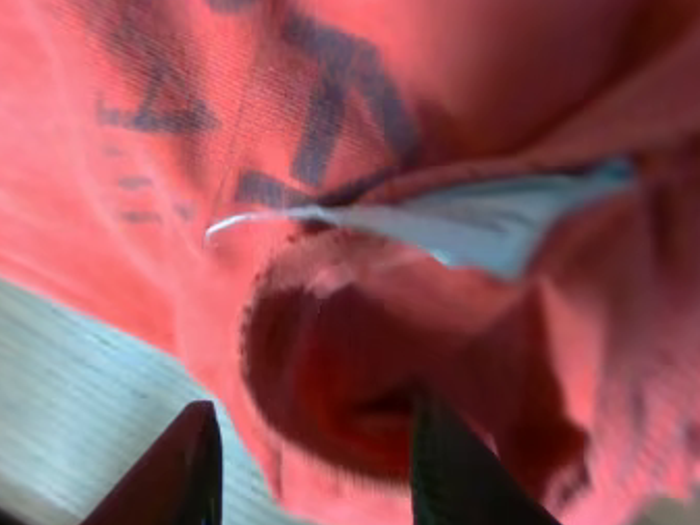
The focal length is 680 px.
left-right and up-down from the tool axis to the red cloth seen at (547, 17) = Right by 1.9 inches and up by 1.9 inches.
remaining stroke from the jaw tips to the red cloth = 2.8 inches.
